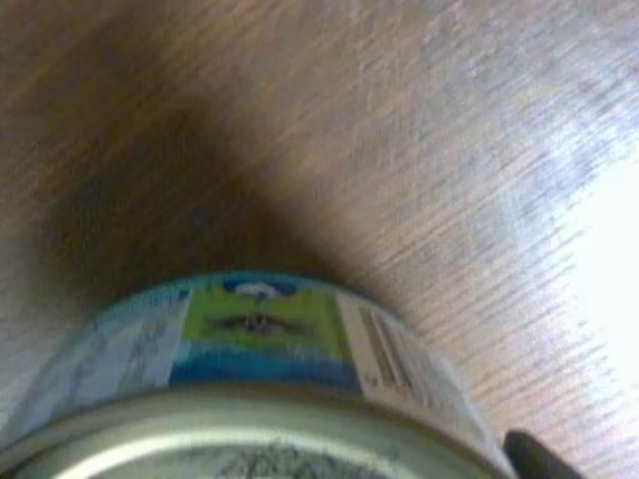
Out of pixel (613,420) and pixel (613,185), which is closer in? Pretty sure it's pixel (613,185).
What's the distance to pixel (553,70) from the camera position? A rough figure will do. 9 centimeters, roughly.
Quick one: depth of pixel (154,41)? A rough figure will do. The camera is 8 centimeters from pixel (154,41).
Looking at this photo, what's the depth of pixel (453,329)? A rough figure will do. It's about 11 centimeters away.
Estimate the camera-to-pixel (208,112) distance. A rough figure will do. Looks like 9 centimeters.
